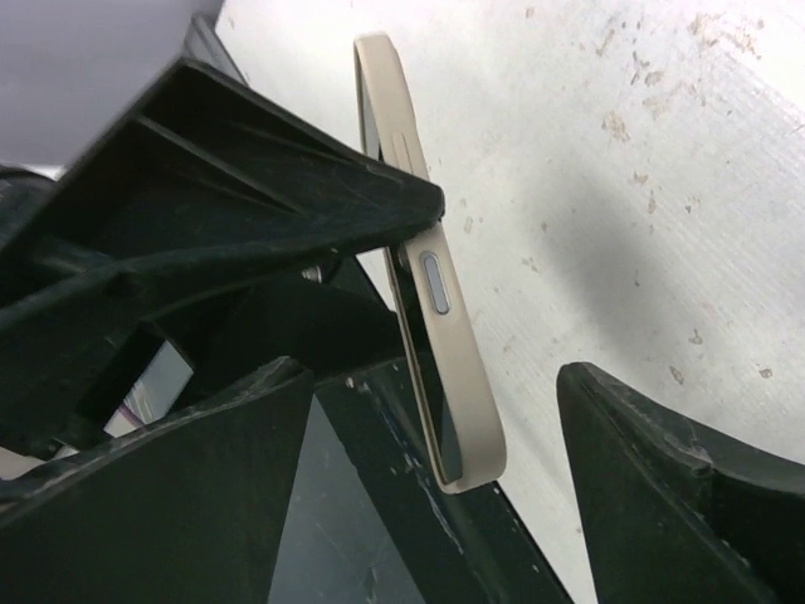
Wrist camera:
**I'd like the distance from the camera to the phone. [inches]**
5.4 in.

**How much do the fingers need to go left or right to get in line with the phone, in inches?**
Right: 0.3 in.

